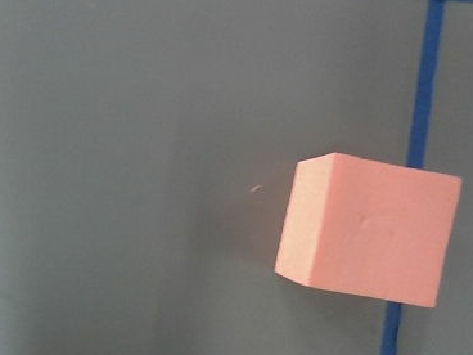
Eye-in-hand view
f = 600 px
the orange block - width = 8 cm
the orange block distance from viewpoint = 27 cm
